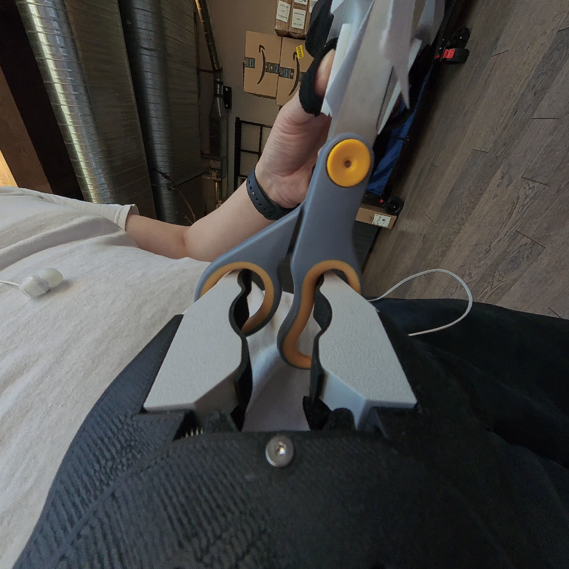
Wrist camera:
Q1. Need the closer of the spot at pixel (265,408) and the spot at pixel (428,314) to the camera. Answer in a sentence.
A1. Checking the spot at pixel (265,408) against the spot at pixel (428,314), the one with less depth is the spot at pixel (265,408).

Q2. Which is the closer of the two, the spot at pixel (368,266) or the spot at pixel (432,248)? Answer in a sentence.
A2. Of the spot at pixel (368,266) and the spot at pixel (432,248), nearest the camera position is the spot at pixel (432,248).

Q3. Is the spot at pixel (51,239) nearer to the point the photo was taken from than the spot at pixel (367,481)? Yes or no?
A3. No

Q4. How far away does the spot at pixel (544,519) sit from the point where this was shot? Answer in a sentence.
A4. The camera is separated from the spot at pixel (544,519) by 14.0 cm.

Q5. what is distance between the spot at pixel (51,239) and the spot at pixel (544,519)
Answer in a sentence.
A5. The actual distance between the spot at pixel (51,239) and the spot at pixel (544,519) is close to 43.1 cm.

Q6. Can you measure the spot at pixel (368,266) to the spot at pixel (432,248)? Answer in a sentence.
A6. The straight-line distance between the spot at pixel (368,266) and the spot at pixel (432,248) is 135.7 cm.

